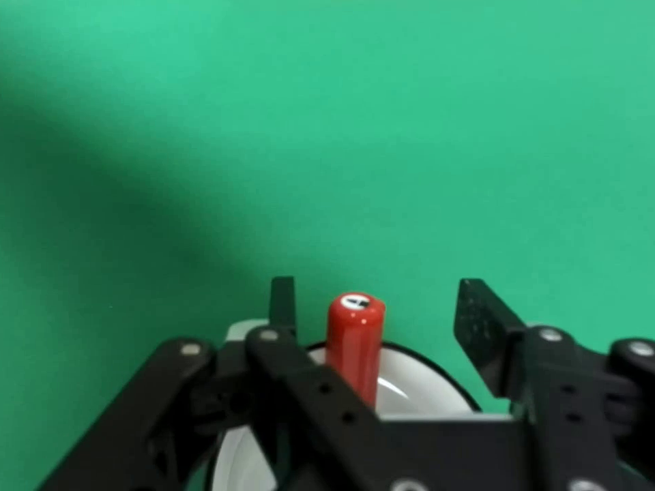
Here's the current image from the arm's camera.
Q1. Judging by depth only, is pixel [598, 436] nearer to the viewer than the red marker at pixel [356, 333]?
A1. Yes.

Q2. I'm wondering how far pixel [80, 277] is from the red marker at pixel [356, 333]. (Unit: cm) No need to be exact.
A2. 17 centimetres.

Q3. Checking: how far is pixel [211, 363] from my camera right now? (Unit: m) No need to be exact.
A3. 0.11 metres.

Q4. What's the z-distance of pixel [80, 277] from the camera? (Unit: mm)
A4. 244 millimetres.

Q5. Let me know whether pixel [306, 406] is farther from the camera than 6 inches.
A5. No.

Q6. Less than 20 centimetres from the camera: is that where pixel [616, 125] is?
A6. No.

